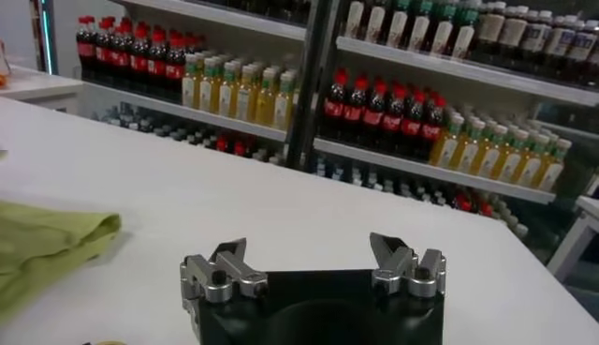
Operator: Along the viewing direction, how far away is the T-shirt @ (46, 244)?
Robot: 33.5 centimeters
Operator: Need depth of the spot at pixel (85, 84) from the camera.
Robot: 117.8 centimeters
Operator: What's the camera depth reading for the spot at pixel (279, 90)?
Robot: 114.0 centimeters
